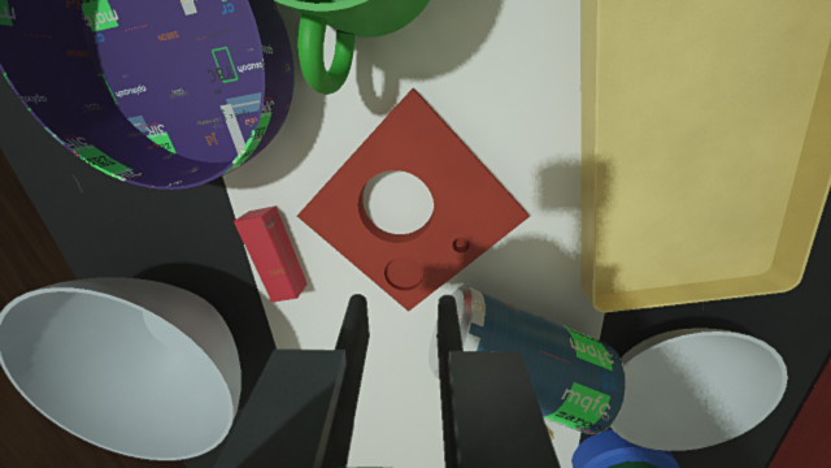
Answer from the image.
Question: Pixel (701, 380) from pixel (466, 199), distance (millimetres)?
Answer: about 257 mm

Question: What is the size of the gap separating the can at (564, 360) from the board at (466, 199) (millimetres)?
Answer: about 10 mm

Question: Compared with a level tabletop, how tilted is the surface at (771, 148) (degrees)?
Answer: about 0 deg

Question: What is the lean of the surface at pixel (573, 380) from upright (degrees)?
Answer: about 55 deg

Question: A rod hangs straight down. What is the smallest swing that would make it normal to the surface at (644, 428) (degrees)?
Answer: about 53 deg

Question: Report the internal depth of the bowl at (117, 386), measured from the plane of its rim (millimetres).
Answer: about 64 mm

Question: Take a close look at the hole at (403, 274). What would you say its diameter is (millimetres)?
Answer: about 28 mm

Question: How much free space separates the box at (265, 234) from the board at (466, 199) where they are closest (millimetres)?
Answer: about 19 mm

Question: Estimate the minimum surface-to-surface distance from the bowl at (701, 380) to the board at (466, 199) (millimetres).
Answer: about 128 mm

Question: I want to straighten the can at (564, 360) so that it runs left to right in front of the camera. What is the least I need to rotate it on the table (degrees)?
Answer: about 23 deg

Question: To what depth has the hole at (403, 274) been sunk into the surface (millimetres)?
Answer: about 5 mm

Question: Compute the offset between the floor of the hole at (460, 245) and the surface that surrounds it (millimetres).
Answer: about 9 mm

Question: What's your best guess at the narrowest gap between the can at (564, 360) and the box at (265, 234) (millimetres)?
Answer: about 106 mm

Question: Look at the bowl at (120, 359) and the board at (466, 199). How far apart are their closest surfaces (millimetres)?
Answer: about 93 mm

